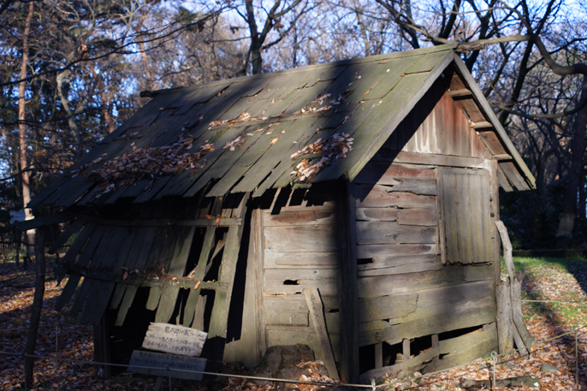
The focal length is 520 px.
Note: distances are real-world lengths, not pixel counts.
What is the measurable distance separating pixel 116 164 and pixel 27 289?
38.7 feet

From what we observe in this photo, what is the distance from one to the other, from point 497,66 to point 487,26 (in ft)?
36.6

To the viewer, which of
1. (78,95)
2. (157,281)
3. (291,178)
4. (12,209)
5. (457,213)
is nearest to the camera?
(291,178)

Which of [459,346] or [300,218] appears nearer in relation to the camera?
[300,218]

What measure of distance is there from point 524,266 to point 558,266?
1.08 metres

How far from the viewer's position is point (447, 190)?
9211 mm

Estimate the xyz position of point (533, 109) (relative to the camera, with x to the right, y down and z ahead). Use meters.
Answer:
(19.22, -6.92, 41.78)

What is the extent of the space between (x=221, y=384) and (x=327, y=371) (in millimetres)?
1651

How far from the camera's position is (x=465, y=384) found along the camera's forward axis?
26.2ft

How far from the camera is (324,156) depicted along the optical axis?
6.86 meters

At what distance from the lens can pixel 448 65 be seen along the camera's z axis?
337 inches

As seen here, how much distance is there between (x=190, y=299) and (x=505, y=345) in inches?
248

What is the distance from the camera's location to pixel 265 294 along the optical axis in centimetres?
810

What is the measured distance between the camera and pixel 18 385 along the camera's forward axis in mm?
8875

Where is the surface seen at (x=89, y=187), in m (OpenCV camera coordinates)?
(-3.57, -0.13, 9.13)

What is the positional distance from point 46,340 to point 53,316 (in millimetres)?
3023

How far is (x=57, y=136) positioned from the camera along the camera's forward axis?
2759 centimetres

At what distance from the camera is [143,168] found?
8.85m

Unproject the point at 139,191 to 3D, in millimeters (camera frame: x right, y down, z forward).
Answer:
(-2414, -67, 8203)

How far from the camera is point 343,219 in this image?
7523mm

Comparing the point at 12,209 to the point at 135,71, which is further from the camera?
the point at 135,71

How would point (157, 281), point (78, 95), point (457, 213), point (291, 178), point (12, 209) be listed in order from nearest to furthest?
point (291, 178) < point (157, 281) < point (457, 213) < point (12, 209) < point (78, 95)

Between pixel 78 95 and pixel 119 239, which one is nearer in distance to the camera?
pixel 119 239
